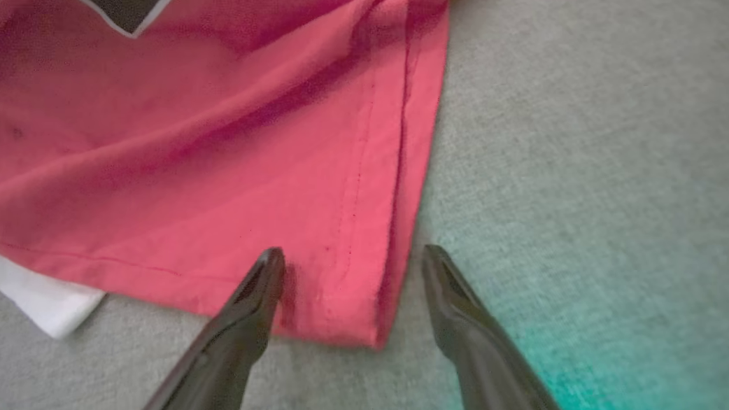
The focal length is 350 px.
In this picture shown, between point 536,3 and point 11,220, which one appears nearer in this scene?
point 11,220

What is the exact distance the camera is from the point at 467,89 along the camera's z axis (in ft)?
0.464

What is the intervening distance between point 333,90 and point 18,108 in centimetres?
13.3

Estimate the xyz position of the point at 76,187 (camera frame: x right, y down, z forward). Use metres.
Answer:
(-0.112, -0.007, 0.128)

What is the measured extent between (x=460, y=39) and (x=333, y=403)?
152mm

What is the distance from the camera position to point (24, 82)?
134 mm

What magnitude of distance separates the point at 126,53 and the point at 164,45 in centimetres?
1.6

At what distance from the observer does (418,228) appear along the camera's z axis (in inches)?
4.50

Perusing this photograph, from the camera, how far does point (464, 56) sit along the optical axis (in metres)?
0.152

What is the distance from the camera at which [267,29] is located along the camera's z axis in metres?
0.146

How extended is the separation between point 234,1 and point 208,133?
0.051 metres

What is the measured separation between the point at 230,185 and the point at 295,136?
0.033m

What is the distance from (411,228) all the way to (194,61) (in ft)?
0.370

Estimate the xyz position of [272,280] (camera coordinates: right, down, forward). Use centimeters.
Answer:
(-2.6, 2.1, 9.4)

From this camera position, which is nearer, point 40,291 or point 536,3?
point 40,291

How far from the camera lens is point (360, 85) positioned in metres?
0.148

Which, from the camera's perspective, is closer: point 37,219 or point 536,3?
point 37,219

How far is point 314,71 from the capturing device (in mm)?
149

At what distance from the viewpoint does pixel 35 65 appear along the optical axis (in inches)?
5.28

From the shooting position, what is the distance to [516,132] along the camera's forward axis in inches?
4.95

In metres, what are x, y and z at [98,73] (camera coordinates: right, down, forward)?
(-0.110, -0.055, 0.138)
